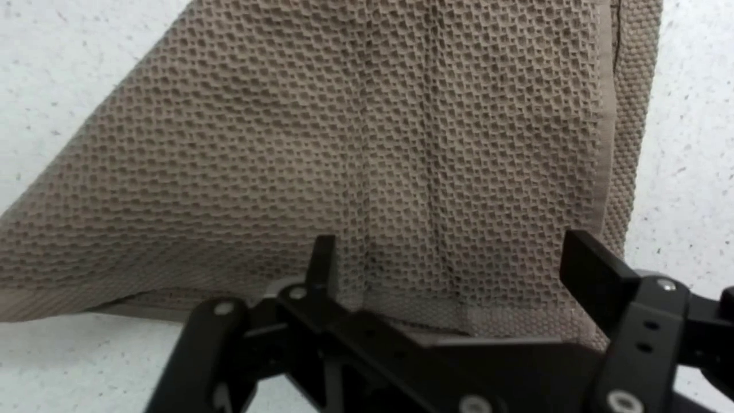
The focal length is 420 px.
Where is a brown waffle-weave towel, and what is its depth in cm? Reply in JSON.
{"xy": [393, 124], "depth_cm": 18.9}
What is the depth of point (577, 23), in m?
0.178
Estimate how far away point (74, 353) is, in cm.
22.7
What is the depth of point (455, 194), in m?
0.193
